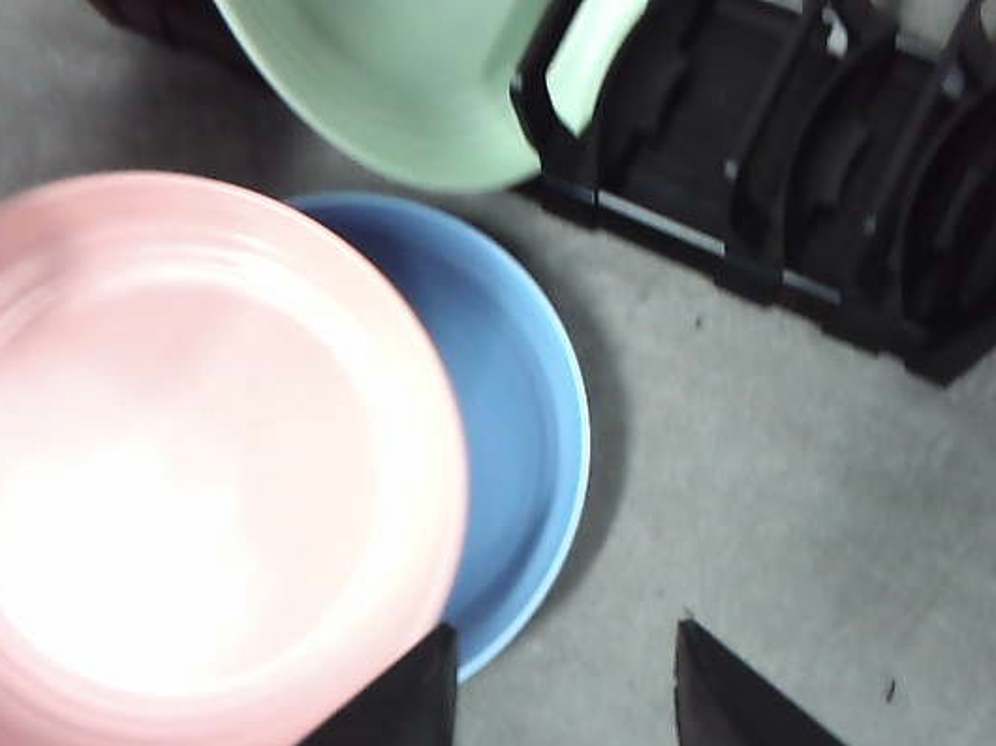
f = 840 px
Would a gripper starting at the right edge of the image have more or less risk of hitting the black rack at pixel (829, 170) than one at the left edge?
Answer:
more
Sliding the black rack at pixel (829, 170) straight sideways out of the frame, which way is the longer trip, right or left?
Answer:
left
